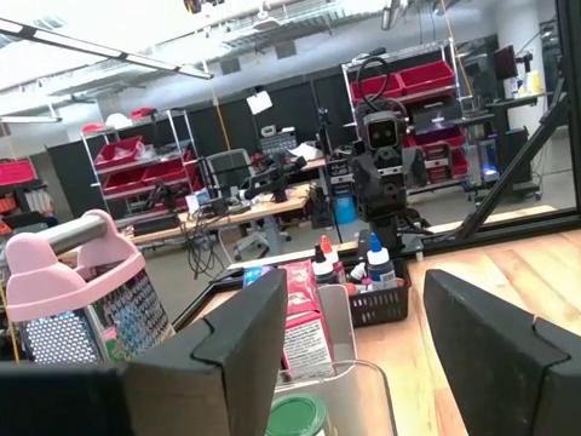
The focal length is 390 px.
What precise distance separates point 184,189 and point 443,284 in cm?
305.7

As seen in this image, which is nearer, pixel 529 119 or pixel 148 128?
pixel 529 119

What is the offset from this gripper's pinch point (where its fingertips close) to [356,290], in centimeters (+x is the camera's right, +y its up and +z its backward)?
(7.5, -8.2, -44.1)

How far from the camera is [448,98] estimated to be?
4.07 meters

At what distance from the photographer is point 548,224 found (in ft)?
2.19

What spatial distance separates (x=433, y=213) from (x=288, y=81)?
7.275ft

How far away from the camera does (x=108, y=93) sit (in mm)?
5060

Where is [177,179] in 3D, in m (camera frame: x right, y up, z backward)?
(-1.343, 0.454, -4.826)

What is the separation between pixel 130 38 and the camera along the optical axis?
4239 millimetres

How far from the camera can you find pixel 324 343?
1.079 feet

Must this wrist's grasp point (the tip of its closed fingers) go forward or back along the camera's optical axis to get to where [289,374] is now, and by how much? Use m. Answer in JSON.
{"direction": "forward", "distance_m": 0.222}

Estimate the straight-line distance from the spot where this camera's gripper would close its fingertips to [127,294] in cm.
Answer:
33.3

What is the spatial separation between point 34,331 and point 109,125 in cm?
522.8

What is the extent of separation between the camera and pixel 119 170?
5020 millimetres

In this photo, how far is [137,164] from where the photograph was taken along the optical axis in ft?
16.16

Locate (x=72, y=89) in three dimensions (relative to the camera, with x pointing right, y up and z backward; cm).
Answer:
(-261.3, 154.8, -492.3)

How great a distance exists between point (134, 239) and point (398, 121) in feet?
6.56

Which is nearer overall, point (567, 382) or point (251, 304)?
point (567, 382)

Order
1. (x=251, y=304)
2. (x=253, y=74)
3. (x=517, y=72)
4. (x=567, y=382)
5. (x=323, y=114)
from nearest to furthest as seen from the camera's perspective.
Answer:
(x=567, y=382)
(x=251, y=304)
(x=517, y=72)
(x=323, y=114)
(x=253, y=74)

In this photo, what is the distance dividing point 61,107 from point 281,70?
2.85 metres

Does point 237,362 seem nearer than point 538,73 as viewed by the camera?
Yes

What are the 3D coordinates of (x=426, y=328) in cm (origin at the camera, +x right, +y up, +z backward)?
(17.3, -14.1, -48.4)

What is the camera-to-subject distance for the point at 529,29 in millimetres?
3953

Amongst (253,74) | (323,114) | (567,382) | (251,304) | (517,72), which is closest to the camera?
(567,382)

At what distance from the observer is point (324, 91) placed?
4435mm

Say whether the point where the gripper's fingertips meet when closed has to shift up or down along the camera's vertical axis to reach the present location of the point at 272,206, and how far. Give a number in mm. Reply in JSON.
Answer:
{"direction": "up", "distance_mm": 81}

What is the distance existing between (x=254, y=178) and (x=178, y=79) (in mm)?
3254
